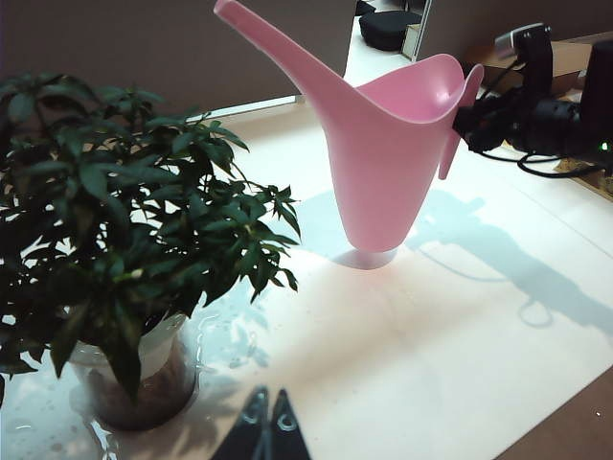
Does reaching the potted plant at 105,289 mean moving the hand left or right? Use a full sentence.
To center on the potted plant at 105,289, the arm must translate left.

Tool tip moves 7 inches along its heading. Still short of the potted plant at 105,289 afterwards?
No

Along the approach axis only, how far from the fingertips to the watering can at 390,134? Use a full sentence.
Along the gripper's pointing direction, the watering can at 390,134 lies ahead of the fingertips by 0.356 meters.

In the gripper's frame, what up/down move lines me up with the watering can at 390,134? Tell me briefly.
It's 0.045 meters down in the gripper's frame.

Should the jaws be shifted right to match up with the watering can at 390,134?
Yes

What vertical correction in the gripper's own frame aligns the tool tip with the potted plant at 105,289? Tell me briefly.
Move the gripper 0.027 meters down.

